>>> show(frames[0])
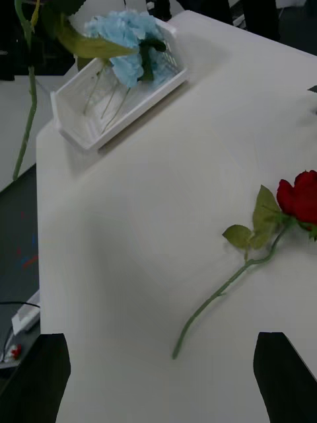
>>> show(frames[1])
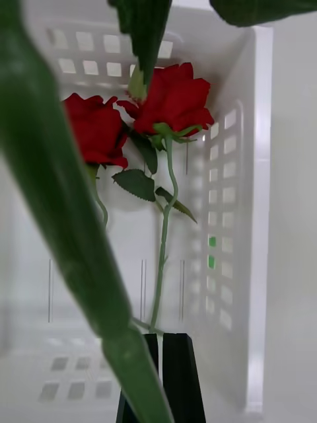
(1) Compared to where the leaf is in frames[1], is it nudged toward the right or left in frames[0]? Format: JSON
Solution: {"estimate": "right"}
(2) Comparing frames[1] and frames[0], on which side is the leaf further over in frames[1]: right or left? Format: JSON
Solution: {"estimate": "left"}
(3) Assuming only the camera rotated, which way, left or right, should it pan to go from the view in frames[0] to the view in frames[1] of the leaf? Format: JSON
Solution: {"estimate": "right"}
